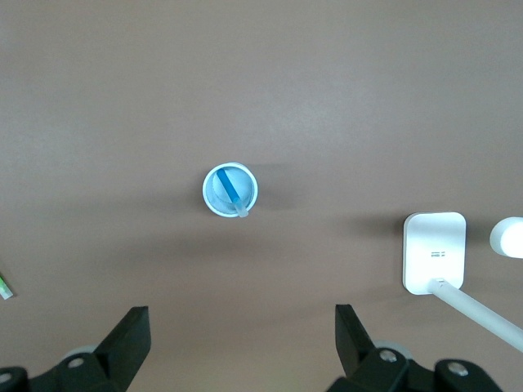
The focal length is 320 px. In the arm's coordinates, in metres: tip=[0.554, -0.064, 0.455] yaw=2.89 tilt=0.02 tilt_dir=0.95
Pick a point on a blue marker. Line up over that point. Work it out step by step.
Blue marker: at (231, 191)
Going straight down, the gripper lands at: (257, 197)
Error right in the image ≈ -0.044 m
Error up in the image ≈ 0.020 m
Image right, in the arm's axes = (cos(yaw), sin(yaw)) = (cos(2.89), sin(2.89)) = (-0.969, 0.249)
Image up, in the arm's axes = (-sin(yaw), cos(yaw)) = (-0.249, -0.969)
Move = error right · image right + error up · image up = -0.044 · (-0.969, 0.249) + 0.020 · (-0.249, -0.969) = (0.038, -0.030) m
Target = tip + move = (0.554, -0.064) + (0.038, -0.030) = (0.592, -0.094) m
Length of the move = √(0.038² + (-0.030)²) = 0.048 m
Lined up to begin with (within 0.02 m)? 0.048 ≥ 0.02, so no
